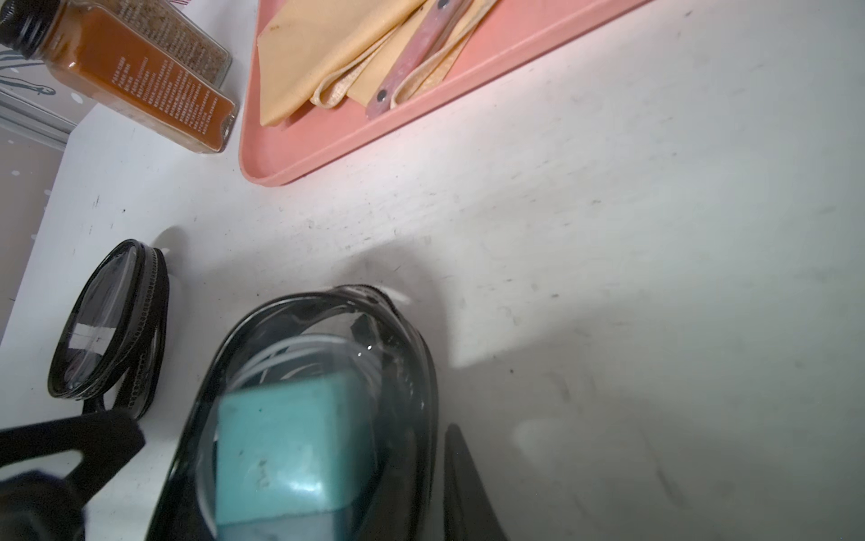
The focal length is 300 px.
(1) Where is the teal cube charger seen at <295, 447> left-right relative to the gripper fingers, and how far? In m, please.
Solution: Left 0.038m
